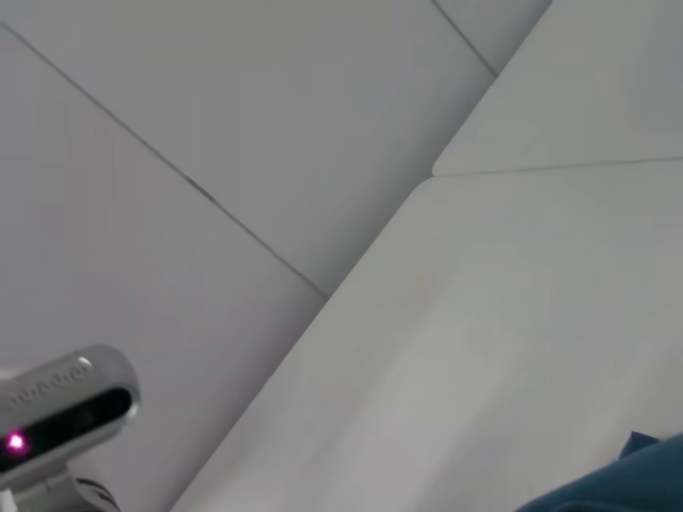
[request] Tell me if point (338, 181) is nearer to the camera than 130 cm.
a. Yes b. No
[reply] a
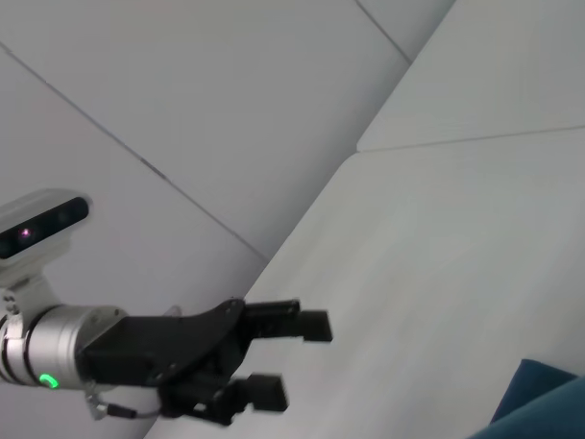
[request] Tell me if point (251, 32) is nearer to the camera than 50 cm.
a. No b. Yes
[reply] a
